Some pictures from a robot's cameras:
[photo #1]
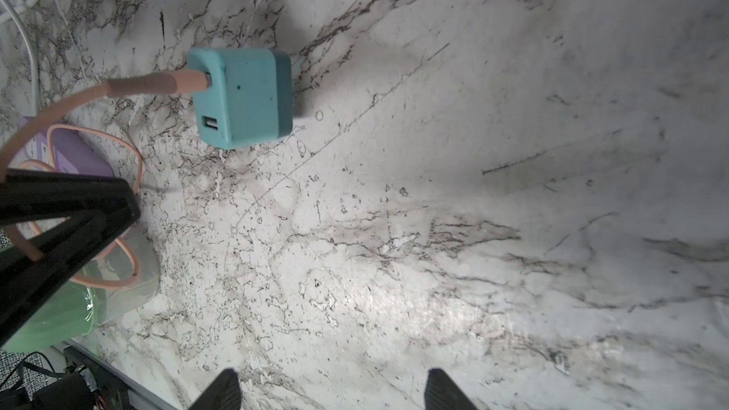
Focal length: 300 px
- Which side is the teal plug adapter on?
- Left.
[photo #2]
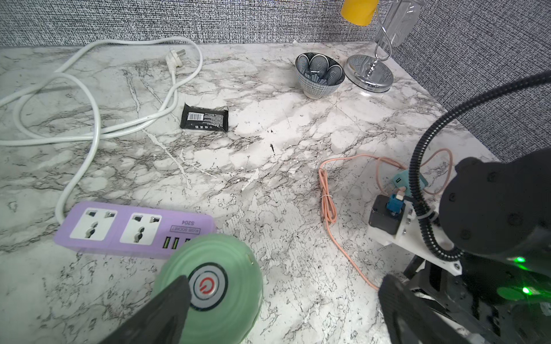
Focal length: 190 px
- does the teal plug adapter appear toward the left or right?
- Right.
